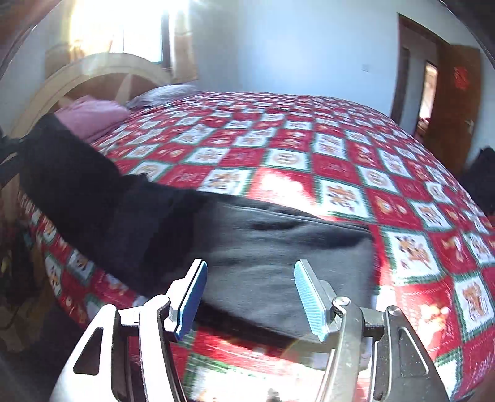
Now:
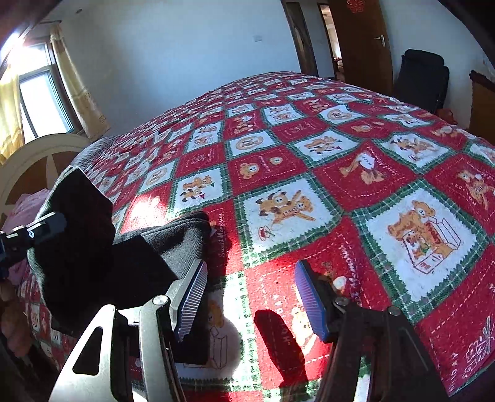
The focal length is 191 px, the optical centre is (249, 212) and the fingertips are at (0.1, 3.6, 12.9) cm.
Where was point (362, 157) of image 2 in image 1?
[456, 240]
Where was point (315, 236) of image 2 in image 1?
[431, 279]
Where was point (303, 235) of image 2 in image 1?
[425, 276]
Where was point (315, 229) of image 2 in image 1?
[431, 275]
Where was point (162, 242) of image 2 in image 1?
[335, 237]
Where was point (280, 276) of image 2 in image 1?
[413, 297]
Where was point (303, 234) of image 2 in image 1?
[426, 275]
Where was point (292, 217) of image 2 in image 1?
[419, 261]
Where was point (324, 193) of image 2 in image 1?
[435, 254]
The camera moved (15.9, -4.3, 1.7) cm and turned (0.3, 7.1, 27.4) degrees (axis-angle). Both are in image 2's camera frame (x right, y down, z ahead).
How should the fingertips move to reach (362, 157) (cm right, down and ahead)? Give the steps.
Match in image 1: (456, 240)
Lens distortion: too large to triangulate
Depth ≈ 17.6 cm
Right of the camera ≈ 12.3 cm
Down from the camera ≈ -6.0 cm
From the fingertips = (right, down, depth) − fingertips = (12.3, -6.0, 17.6) − (0.1, 3.6, 12.9) = (12.2, -9.6, 4.7) cm
Between the fingers? no
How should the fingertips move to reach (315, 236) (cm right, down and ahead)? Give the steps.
Match in image 1: (431, 279)
Lens distortion: too large to triangulate
Depth ≈ 14.5 cm
Right of the camera ≈ 5.3 cm
Down from the camera ≈ 1.9 cm
From the fingertips = (right, down, depth) − fingertips = (5.3, 1.9, 14.5) − (0.1, 3.6, 12.9) = (5.2, -1.7, 1.6) cm
Between the fingers? no
